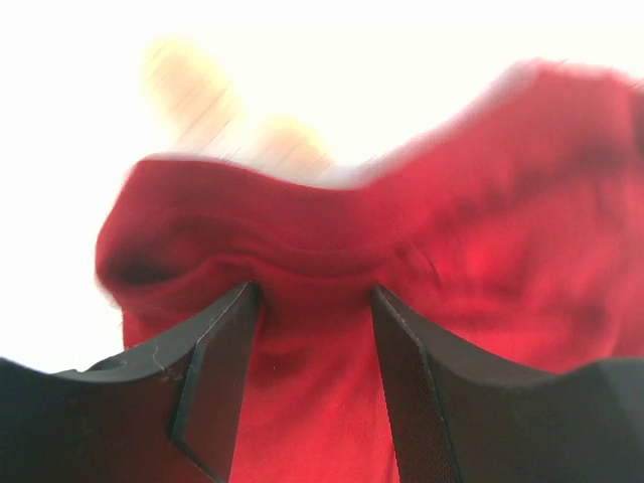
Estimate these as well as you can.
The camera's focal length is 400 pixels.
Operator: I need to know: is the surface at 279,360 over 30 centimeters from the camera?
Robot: no
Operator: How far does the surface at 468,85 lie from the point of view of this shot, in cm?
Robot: 13.2
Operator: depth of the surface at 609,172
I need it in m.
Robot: 0.143
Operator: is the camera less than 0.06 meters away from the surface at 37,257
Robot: no
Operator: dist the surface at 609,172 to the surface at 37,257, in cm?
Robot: 20.9
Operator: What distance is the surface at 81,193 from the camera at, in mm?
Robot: 132
